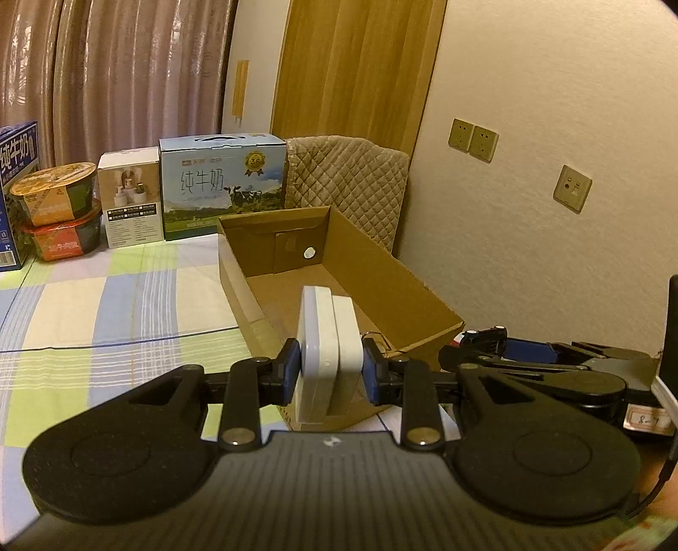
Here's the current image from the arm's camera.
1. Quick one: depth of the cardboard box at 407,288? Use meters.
0.439 meters
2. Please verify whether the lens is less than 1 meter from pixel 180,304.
yes
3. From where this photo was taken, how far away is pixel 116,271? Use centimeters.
51.1 centimeters
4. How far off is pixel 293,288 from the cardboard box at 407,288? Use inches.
8.6 inches
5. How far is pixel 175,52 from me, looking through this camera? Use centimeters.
106.4 centimeters
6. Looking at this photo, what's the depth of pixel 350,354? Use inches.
5.1 inches
